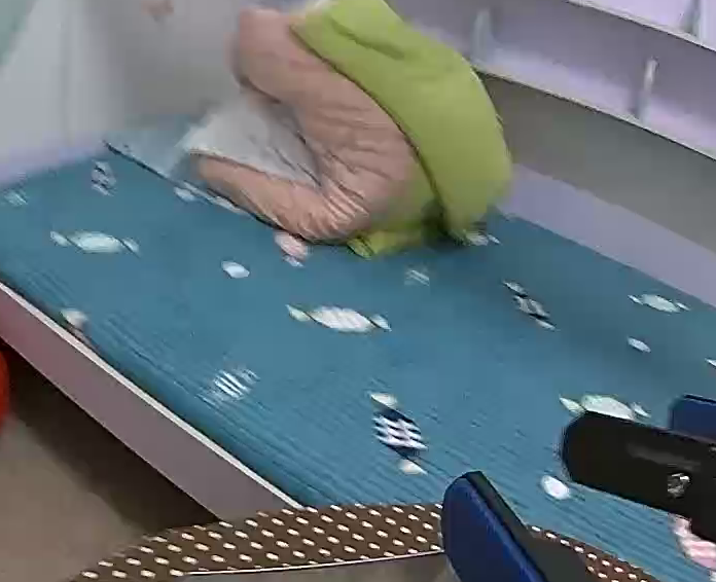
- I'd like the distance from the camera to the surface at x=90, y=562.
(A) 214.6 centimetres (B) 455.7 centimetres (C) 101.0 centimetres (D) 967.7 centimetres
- C
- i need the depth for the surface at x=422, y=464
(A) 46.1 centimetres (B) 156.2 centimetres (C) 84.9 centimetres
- C
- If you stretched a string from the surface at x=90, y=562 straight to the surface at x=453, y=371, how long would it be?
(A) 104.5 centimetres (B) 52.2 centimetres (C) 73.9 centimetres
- C
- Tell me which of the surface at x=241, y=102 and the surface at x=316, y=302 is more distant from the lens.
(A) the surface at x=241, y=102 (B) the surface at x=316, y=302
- A
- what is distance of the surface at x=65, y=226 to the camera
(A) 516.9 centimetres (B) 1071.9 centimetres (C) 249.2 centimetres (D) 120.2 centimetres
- D
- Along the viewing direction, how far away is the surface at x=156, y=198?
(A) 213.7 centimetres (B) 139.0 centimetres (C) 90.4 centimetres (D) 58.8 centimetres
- B
